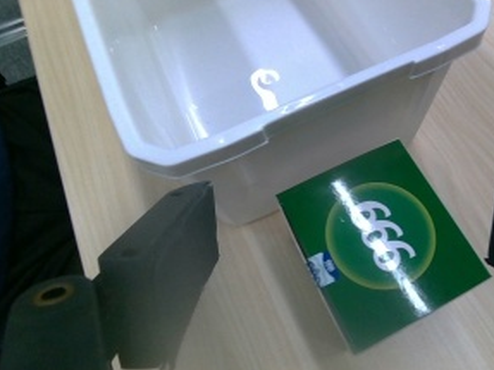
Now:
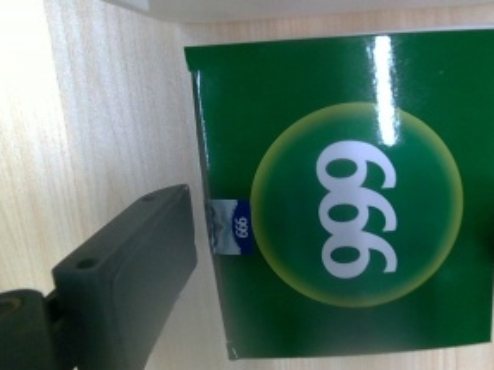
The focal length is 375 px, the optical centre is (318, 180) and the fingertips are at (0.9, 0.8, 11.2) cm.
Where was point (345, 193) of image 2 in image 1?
[370, 226]
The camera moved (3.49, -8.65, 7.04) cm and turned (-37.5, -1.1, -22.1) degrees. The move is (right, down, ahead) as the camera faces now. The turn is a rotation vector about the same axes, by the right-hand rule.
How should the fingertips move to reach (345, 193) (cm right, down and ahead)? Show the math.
In image 1: (370, 226)
Lens distortion: small
Without the rotation = (370, 226) rotated by (37.5, 1.1, 22.1) degrees = (413, -12)
Shift in y = -12 - 193 = -205 px
Pixels from centre = -12 - 180 = -192 px
Depth = (focal length * move down - pixels from centre * move ahead) / shift = (375 * (-8.65) - (-192) * 7.04) / (-205) = (-3243.75 - (-1351.68)) / (-205) = -1892.07 / (-205) = 9.2 cm
Right of the camera = (x - centre x) * depth / focal length = (345 - 318) * 9.2 / 375 = 0.7 cm
Down from the camera = (y - centre y) * depth / focal length = (193 - 180) * 9.2 / 375 = 0.3 cm
From the fingertips = (right, down, depth) - fingertips = (0.7, 0.3, 9.2) - (0.9, 0.8, 11.2) = (-0.2, -0.5, -2.0) cm
If I closed now, would that point be between the fingertips? maybe
